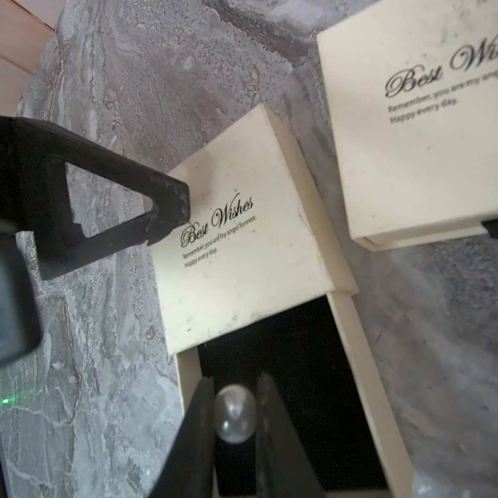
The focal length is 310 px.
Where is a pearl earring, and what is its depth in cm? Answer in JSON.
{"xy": [233, 414], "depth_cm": 7.9}
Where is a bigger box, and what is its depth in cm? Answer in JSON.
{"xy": [485, 87], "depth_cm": 9.0}
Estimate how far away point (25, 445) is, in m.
0.241
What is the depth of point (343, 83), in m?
0.115
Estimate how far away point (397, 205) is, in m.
0.097
